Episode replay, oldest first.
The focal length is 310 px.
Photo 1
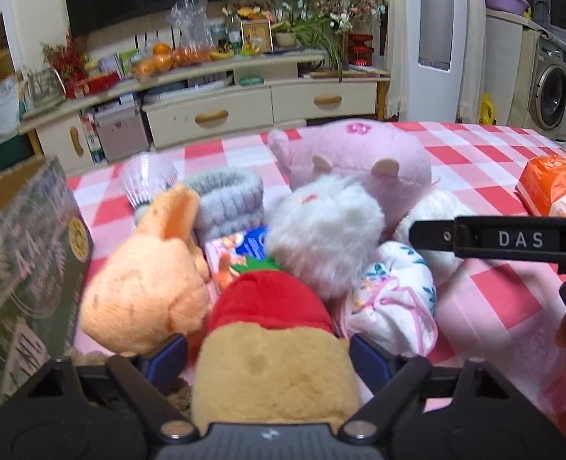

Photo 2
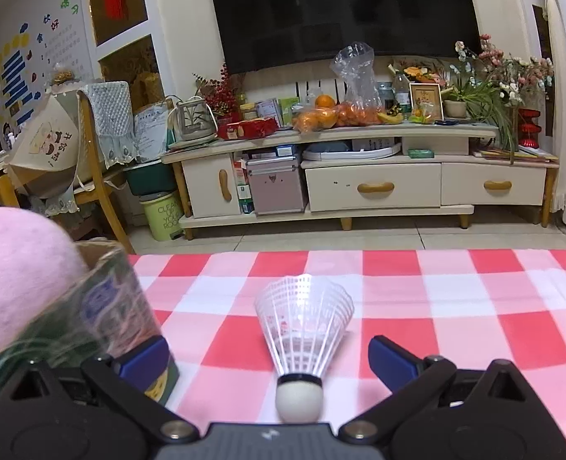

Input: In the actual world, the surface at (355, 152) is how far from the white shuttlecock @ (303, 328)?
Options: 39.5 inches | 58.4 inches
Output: 39.5 inches
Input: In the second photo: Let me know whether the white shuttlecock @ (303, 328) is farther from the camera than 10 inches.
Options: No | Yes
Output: No
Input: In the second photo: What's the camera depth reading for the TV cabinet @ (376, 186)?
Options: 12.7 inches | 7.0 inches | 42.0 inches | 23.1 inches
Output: 42.0 inches
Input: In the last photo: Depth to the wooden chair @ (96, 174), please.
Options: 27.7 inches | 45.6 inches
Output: 45.6 inches
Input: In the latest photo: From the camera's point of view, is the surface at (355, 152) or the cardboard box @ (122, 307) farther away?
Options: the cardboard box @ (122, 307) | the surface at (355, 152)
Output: the surface at (355, 152)
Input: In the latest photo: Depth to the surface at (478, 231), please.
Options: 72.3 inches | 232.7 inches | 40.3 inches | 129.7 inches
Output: 40.3 inches
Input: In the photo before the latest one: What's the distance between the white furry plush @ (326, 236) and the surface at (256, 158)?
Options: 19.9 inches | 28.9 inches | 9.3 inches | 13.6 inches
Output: 9.3 inches
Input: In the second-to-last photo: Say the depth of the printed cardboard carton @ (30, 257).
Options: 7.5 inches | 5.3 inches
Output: 5.3 inches
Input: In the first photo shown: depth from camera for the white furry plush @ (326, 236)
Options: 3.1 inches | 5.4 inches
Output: 5.4 inches
